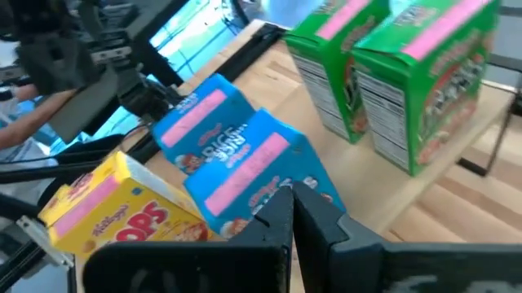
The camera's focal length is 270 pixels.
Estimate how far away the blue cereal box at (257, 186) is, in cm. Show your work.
Physical size ~ 7.1 cm
Opposite edges: (206, 218), (314, 152)
Apparent size = sqrt((314 - 206)**2 + (218 - 152)**2) = 127 px
Distance = focal length * physical size / apparent size = 270 * 7.1 / 127 = 15.1 cm
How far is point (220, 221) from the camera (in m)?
0.14
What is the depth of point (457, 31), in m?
0.14
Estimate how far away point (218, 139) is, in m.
0.20
